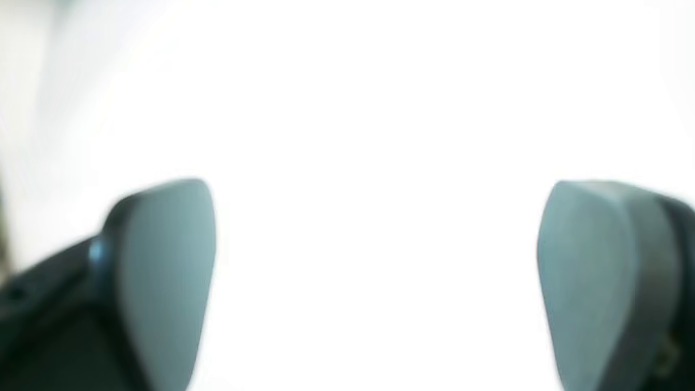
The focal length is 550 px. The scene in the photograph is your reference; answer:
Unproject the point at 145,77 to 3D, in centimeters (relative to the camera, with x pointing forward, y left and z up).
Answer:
(49.8, 17.1, 9.9)

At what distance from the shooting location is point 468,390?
26.6cm

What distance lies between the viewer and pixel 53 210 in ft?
1.825

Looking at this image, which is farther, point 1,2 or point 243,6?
point 1,2

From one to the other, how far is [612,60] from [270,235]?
226 mm

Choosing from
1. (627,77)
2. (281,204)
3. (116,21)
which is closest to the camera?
(627,77)

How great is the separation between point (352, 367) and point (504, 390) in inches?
3.63

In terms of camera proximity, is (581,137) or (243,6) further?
(243,6)

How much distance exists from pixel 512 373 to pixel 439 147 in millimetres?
126

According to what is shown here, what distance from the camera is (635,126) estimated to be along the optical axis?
0.810 ft

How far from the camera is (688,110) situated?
235 millimetres

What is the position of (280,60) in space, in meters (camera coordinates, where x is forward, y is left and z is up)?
(0.398, 0.045, 0.092)

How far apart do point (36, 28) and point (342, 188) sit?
48.8 centimetres

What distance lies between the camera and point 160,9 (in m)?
0.504

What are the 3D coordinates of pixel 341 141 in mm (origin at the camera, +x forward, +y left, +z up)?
(349, 3, 33)

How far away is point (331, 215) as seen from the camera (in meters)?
0.343

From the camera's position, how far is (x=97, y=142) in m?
0.529

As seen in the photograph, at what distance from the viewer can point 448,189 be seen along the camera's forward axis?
0.975 feet

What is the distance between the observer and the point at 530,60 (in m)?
0.285

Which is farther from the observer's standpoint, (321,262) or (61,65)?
(61,65)

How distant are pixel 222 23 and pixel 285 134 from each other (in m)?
0.125

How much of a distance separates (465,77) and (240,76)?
0.609 feet

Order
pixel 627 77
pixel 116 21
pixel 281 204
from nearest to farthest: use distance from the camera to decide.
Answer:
1. pixel 627 77
2. pixel 281 204
3. pixel 116 21
